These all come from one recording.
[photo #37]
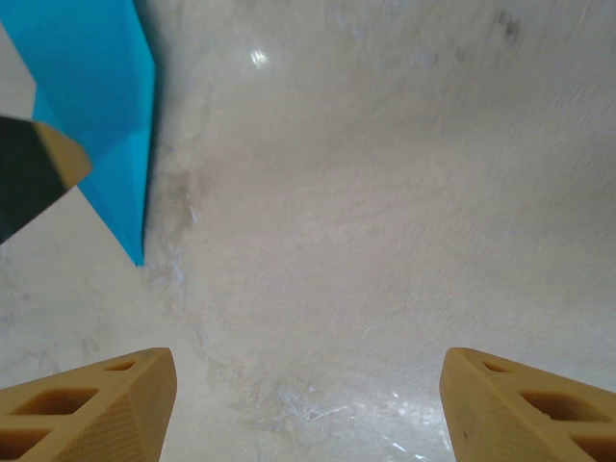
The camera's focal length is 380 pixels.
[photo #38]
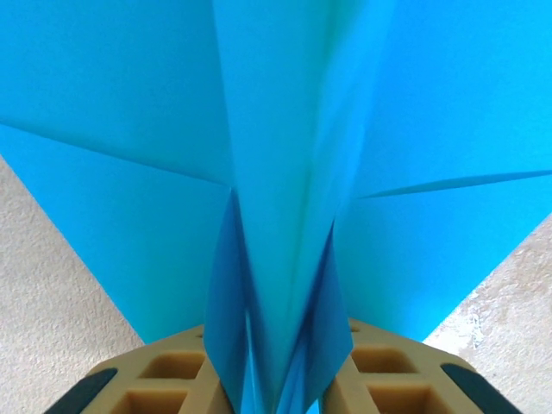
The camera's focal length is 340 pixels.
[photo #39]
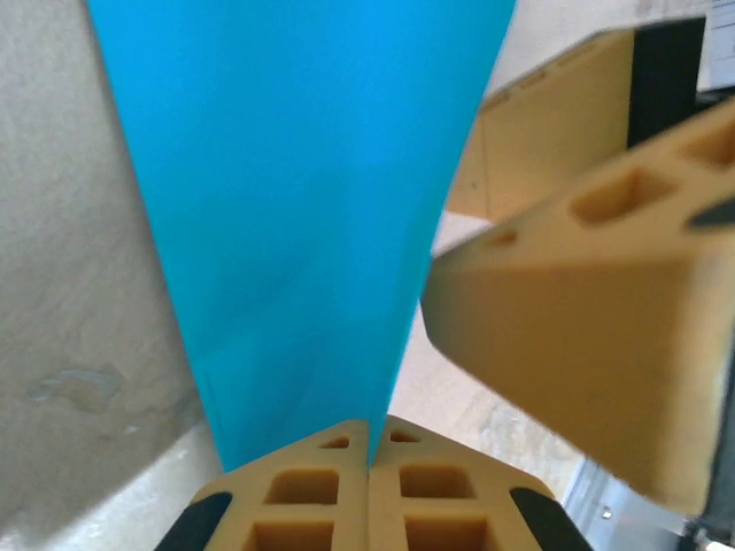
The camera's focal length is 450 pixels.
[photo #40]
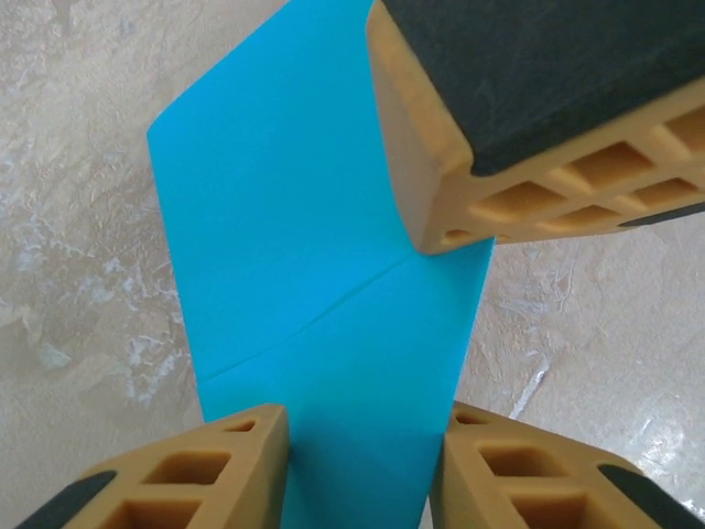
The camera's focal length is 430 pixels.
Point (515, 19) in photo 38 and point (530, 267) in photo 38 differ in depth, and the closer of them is point (515, 19) in photo 38.
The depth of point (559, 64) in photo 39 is 11.9 cm.
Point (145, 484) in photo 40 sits 6.1 cm from the camera.
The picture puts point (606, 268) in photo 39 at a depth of 4.5 cm.
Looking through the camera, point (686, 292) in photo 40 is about 14.4 cm away.
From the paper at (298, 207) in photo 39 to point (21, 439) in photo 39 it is 6.5 cm.
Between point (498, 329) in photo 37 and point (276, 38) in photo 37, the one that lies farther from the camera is point (276, 38) in photo 37.
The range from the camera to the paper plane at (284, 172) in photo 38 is 7.4 cm.
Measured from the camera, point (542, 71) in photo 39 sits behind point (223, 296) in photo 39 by 2.8 cm.
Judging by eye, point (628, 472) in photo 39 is 5.2 cm from the camera.
